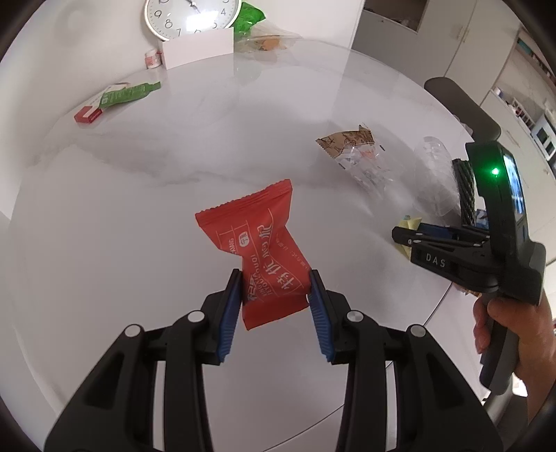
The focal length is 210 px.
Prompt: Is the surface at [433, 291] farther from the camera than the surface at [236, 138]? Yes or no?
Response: no

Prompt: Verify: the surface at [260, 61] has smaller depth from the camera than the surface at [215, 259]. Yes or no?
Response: no

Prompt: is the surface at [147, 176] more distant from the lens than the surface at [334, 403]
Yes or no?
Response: yes

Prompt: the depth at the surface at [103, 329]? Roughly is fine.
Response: 15 cm

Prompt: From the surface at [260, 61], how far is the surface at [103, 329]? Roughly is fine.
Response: 59 cm

